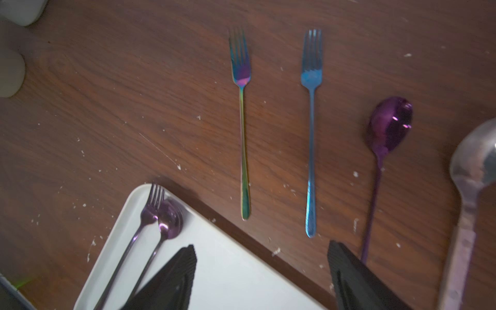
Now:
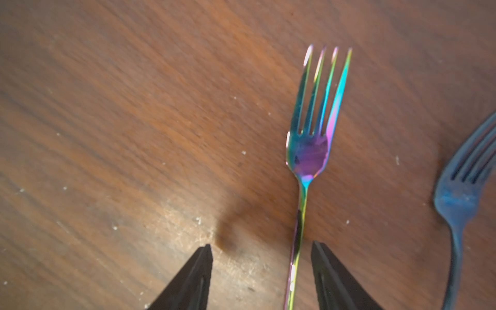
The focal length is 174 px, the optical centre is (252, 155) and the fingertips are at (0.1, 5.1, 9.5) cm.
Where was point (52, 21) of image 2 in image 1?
[139, 51]
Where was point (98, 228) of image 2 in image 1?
[156, 131]
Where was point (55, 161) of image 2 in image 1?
[139, 106]
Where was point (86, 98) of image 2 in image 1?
[151, 76]
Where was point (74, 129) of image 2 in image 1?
[146, 90]
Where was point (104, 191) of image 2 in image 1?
[158, 114]
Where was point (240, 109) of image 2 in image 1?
[212, 64]
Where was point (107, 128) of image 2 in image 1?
[159, 86]
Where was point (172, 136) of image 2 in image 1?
[186, 83]
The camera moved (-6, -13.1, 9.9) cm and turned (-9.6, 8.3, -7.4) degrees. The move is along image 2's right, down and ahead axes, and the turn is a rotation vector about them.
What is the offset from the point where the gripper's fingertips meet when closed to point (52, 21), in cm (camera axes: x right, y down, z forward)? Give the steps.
In image 1: (139, 51)
Lens distortion: small, but non-square pixels can throw off triangulation
Depth by eye ≈ 10.2 cm
Right of the camera ≈ -11.7 cm
Down from the camera ≈ -7.3 cm
From the fingertips = (right, down, depth) - fingertips = (-11.7, -7.3, 10.2) - (0.1, 5.1, 9.5) = (-11.8, -12.4, 0.7) cm
Between the fingers? no
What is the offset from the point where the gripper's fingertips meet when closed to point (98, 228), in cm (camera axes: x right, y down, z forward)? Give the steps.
In image 1: (156, 131)
Lens distortion: small
Corrected for the turn = (156, 131) rotated by (9.6, -8.3, 7.4) degrees = (121, 80)
Shift in y = 80 - 228 = -148 px
Pixels from centre = 80 - 155 = -75 px
Depth = (focal length · move down - pixels from centre · move ahead) / shift = (174 · (-13.1) - (-75) · 9.9) / (-148) = (-2279.4 - (-742.5)) / (-148) = -1536.9 / (-148) = 10.4 cm
Right of the camera ≈ -9.2 cm
Down from the camera ≈ 4.1 cm
From the fingertips = (right, down, depth) - fingertips = (-9.2, 4.1, 10.4) - (0.1, 5.1, 9.5) = (-9.3, -1.0, 0.9) cm
Between the fingers? no
